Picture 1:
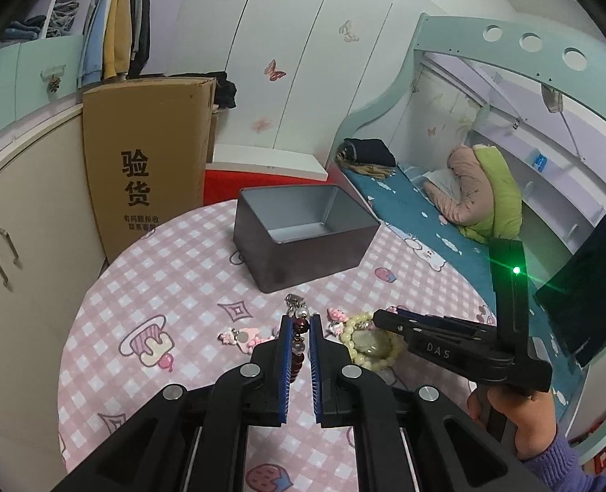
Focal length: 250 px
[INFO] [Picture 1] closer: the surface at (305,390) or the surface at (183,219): The surface at (305,390).
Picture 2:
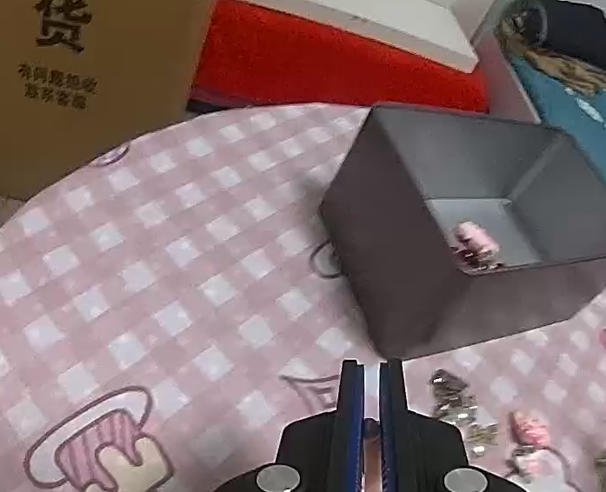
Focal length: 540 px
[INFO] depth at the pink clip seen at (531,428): 8.7 inches.
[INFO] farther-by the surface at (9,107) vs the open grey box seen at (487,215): 21.4 inches.
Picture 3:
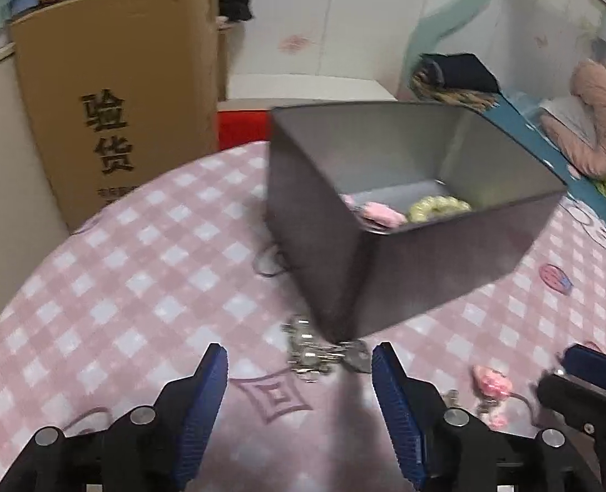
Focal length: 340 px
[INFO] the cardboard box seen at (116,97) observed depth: 24.3 inches.
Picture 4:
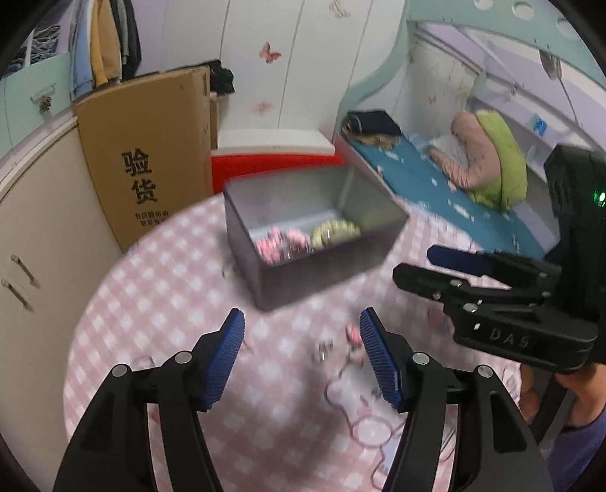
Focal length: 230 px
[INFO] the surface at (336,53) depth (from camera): 39.4 inches.
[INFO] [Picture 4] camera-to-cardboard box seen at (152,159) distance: 23.7 inches.
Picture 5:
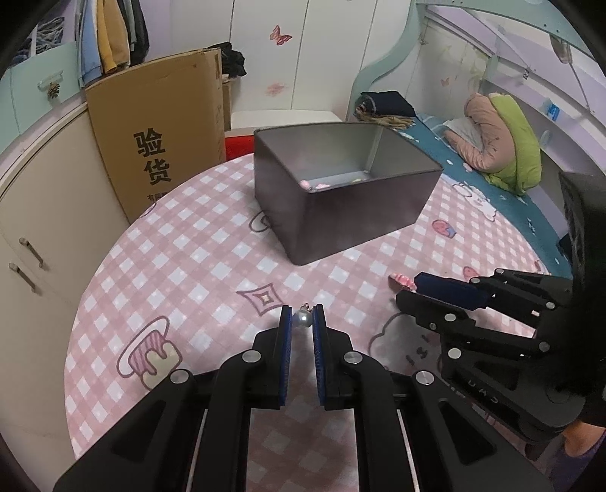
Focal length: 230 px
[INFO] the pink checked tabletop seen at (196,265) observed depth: 6.4 inches.
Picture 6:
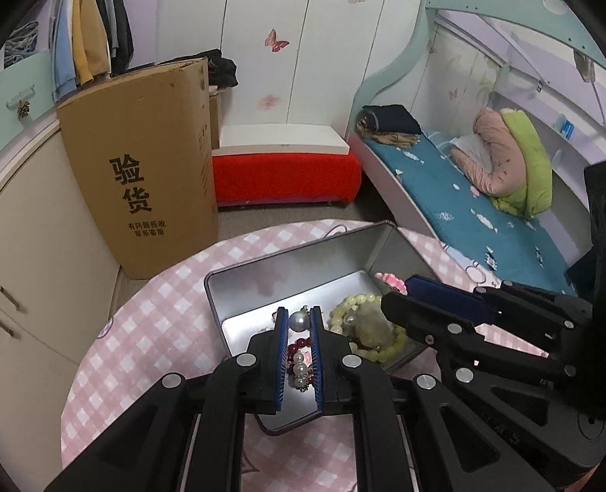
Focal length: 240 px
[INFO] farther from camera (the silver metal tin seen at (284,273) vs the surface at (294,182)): The surface at (294,182).
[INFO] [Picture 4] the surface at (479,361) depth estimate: 6.9 inches.
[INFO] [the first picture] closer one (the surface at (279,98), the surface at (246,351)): The surface at (246,351).
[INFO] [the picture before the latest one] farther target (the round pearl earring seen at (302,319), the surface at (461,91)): The surface at (461,91).
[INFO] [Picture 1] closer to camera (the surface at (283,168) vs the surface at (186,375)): The surface at (186,375).
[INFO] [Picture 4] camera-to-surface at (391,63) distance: 41.8 inches.
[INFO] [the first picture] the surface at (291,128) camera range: 57.1 inches.
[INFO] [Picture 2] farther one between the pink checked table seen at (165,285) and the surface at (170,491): The pink checked table seen at (165,285).
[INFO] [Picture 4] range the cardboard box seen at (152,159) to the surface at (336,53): 46.7 inches.
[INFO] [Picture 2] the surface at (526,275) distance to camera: 7.9 inches.
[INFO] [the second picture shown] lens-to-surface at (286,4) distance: 45.4 inches.
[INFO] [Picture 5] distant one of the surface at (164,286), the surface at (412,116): The surface at (412,116).
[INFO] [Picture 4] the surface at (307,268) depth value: 6.3 inches.
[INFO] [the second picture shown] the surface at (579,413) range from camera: 9.6 inches.
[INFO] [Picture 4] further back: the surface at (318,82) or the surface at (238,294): The surface at (318,82).
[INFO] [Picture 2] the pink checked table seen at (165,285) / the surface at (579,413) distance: 8.4 inches.
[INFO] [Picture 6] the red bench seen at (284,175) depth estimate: 45.1 inches.
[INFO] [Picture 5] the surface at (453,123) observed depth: 44.2 inches.
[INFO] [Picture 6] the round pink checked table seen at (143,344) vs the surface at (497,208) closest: The round pink checked table seen at (143,344).
